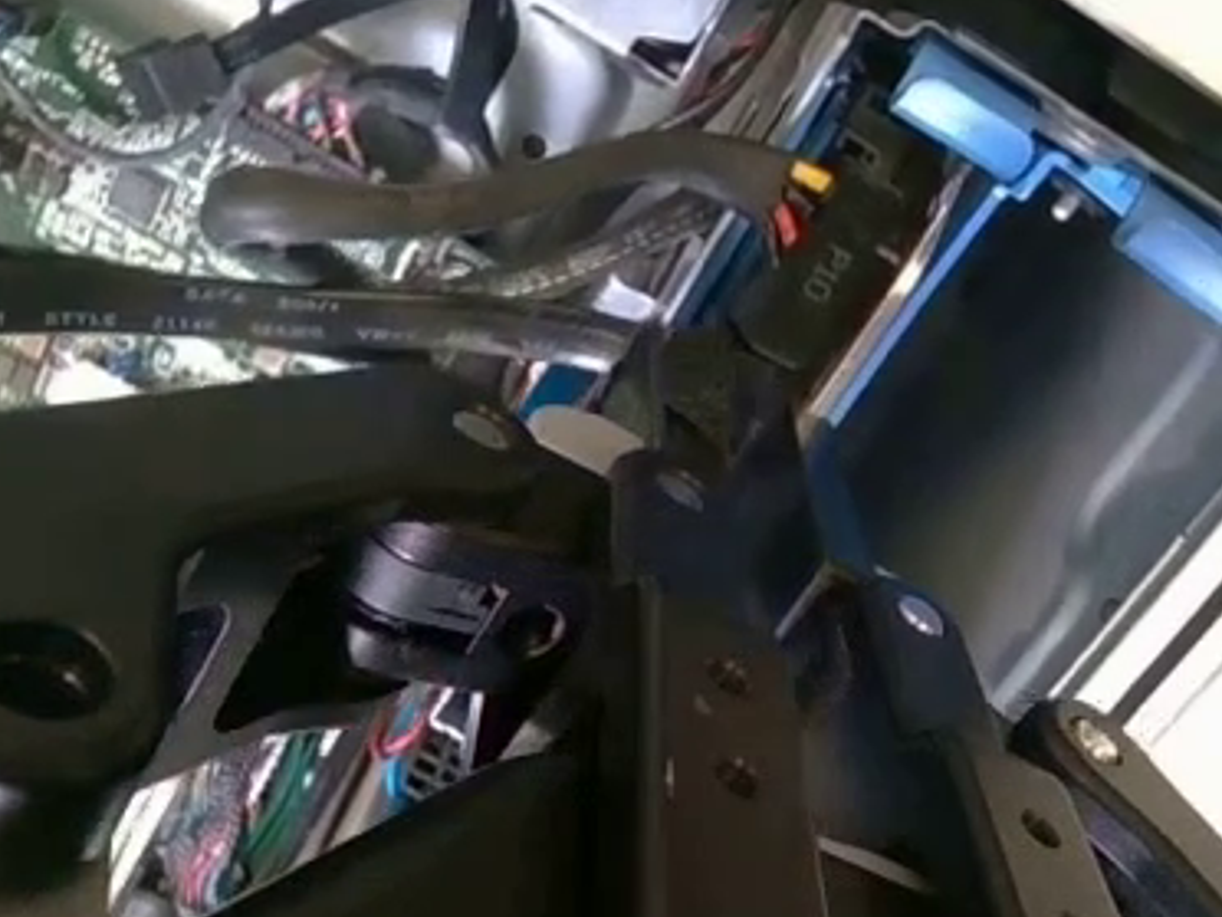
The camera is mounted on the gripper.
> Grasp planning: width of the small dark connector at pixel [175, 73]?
1.9 centimetres
